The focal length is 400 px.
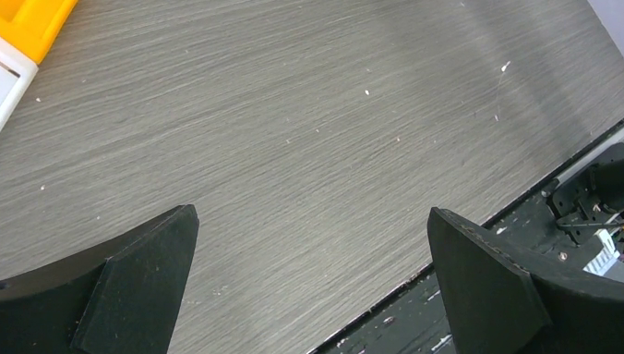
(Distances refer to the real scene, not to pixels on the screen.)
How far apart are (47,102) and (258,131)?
17.4 centimetres

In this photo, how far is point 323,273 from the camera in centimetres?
36.5

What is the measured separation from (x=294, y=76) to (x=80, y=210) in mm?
229

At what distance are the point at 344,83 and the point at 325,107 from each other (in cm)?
4.0

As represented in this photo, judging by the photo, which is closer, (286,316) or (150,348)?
(150,348)

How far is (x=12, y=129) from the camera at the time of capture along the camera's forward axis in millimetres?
306

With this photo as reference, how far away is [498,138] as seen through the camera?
1.620 feet

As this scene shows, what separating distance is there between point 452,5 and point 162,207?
455 millimetres

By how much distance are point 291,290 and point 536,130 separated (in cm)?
39.7

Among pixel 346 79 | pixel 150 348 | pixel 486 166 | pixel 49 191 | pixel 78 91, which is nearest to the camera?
pixel 150 348

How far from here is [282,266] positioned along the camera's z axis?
35.3cm

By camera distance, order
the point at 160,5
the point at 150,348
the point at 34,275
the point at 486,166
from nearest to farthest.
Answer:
1. the point at 34,275
2. the point at 150,348
3. the point at 160,5
4. the point at 486,166

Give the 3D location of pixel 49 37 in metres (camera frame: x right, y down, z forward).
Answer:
(-0.202, -0.107, 0.303)

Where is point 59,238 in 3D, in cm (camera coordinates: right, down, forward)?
(-18.7, 4.6, 29.8)

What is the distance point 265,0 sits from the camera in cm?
42.2

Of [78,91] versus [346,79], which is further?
[346,79]

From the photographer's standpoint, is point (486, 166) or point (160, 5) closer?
point (160, 5)

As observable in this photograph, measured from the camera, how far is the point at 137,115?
342 mm

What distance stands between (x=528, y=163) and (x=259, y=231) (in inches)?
14.19

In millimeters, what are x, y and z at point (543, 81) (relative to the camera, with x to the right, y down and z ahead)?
(331, -136, 557)

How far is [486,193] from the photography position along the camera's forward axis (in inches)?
18.18

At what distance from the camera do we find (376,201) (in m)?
0.405

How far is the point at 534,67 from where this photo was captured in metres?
0.558
